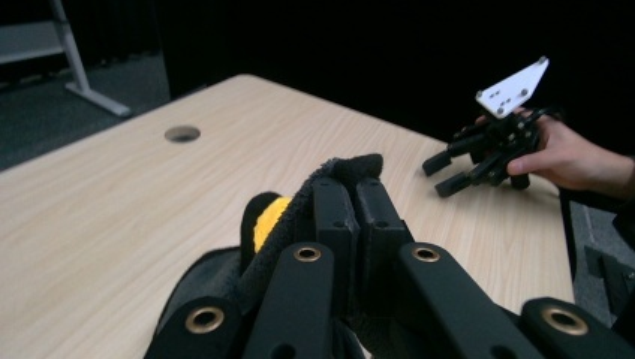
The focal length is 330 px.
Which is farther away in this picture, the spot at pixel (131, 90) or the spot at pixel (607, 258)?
the spot at pixel (131, 90)
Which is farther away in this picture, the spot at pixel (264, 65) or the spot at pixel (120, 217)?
the spot at pixel (264, 65)
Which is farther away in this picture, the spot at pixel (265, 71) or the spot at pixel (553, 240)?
the spot at pixel (265, 71)
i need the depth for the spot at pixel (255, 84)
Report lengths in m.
approximately 0.636 m
